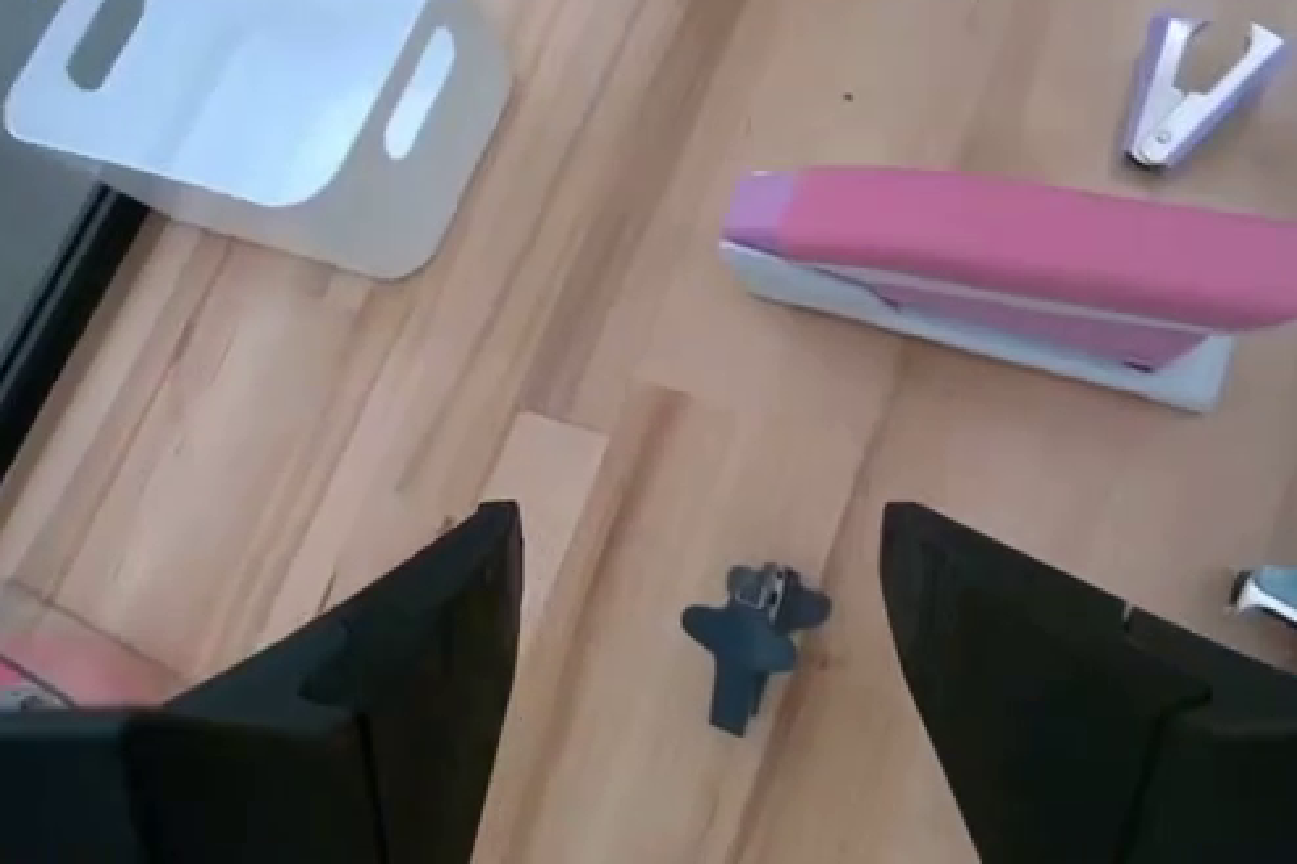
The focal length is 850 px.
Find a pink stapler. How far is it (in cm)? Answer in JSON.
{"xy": [1083, 284], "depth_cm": 23.5}
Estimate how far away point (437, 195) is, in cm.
37.2
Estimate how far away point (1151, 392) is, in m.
0.28
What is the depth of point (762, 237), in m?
0.29
